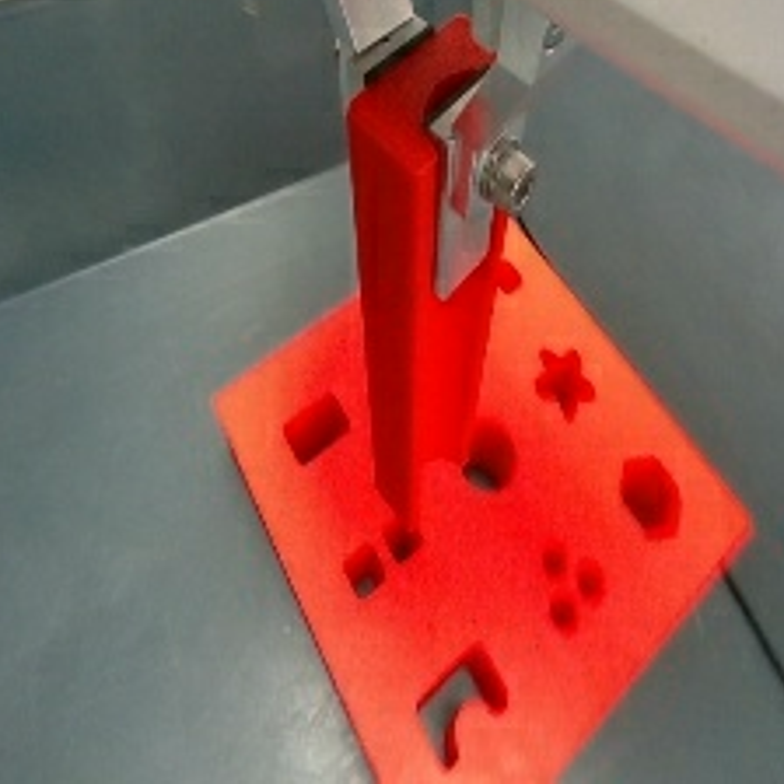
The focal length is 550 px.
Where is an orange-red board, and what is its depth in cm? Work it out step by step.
Pixel: (582, 526)
Opposite edges: (317, 636), (648, 388)
Apparent size = sqrt((648 - 317)^2 + (636 - 388)^2) = 414 px
True size ≈ 22.9 cm
Distance from the camera = focal length * true size / apparent size = 550 * 22.9 / 414 = 30.4 cm
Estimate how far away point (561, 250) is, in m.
0.437
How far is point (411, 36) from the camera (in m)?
0.142
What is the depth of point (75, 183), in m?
0.402
